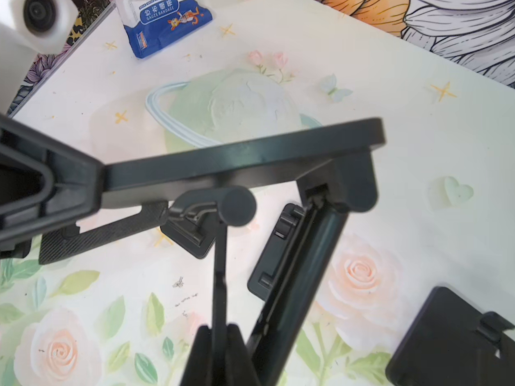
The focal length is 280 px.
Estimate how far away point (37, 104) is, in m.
0.438
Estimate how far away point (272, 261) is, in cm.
32.3
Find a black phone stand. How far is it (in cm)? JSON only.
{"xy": [239, 161], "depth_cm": 8.6}
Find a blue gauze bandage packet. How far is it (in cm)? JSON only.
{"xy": [167, 20], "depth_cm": 43.6}
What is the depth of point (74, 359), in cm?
32.5
